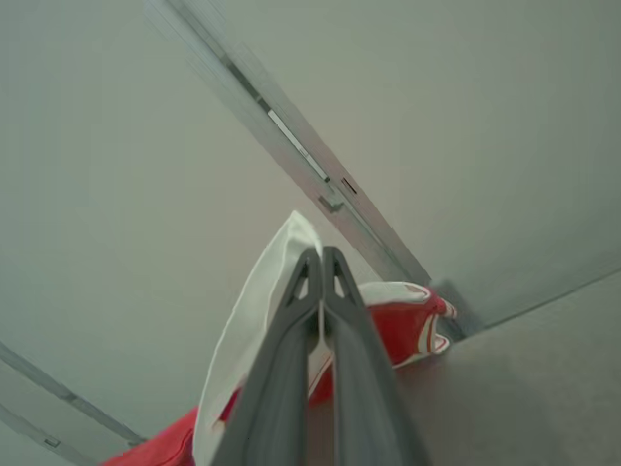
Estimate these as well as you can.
how far between the point at <20, 77> and the point at <127, 88>
a) 8.9 cm
b) 15.6 cm
b) 15.6 cm
how far between the point at <488, 147> and the point at <562, 85>
a) 5.3 cm
b) 10.1 cm
b) 10.1 cm
how far between the point at <72, 117> and the point at <581, 297>
a) 113.7 cm
b) 62.6 cm
b) 62.6 cm
Checking: how far is the point at <388, 171> from my camera right now?
a) 44.6 cm
b) 68.9 cm
a) 44.6 cm
If you measured from the camera, would the point at <20, 77> or the point at <581, 297> be closer?
a) the point at <20, 77>
b) the point at <581, 297>
b) the point at <581, 297>
What's the distance from my viewpoint to the point at <562, 85>?
a) 61.6 cm
b) 35.9 cm
b) 35.9 cm
Give me the range from the camera to the point at <127, 88>.
a) 60.2 cm
b) 30.3 cm
c) 42.7 cm
d) 21.5 cm
c) 42.7 cm
Say the depth of the point at <488, 147>.
a) 41.3 cm
b) 72.0 cm
a) 41.3 cm
